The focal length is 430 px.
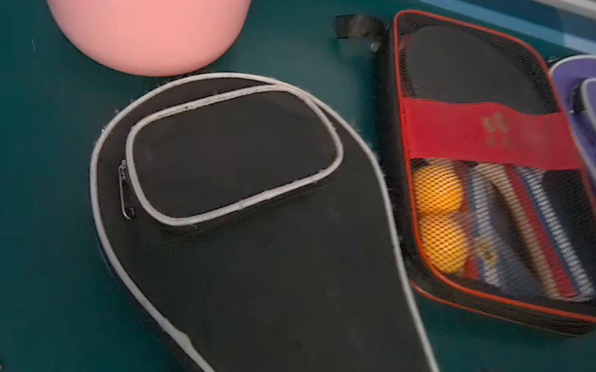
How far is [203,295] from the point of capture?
233mm

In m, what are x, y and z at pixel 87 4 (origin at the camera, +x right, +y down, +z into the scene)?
(-0.136, -0.109, 0.251)

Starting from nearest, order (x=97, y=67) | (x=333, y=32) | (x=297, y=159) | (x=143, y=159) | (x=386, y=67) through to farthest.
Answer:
(x=143, y=159) → (x=297, y=159) → (x=97, y=67) → (x=386, y=67) → (x=333, y=32)

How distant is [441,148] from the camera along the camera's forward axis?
1.111 ft

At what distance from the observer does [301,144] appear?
289 mm

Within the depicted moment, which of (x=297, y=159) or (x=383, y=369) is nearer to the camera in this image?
(x=383, y=369)

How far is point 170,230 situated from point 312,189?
0.305 feet

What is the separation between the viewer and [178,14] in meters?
0.275

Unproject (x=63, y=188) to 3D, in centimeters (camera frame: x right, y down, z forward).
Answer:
(-15.4, 0.2, 26.5)

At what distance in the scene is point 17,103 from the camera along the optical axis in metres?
0.281

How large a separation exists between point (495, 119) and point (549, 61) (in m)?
0.163

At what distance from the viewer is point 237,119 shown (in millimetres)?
282

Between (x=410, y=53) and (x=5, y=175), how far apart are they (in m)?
0.328

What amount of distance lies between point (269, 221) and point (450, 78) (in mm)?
219

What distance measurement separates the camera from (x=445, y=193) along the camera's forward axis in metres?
0.319

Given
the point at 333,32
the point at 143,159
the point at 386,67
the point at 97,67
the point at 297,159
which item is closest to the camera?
the point at 143,159

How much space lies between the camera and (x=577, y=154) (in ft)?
1.262

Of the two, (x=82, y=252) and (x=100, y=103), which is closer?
(x=82, y=252)

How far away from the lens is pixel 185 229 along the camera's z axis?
0.239m

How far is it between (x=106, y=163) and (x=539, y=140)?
1.117ft

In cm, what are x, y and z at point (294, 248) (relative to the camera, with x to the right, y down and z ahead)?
(-0.4, 3.4, 26.1)

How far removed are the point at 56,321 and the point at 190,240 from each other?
8.4 centimetres

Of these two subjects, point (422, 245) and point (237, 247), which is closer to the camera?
point (237, 247)
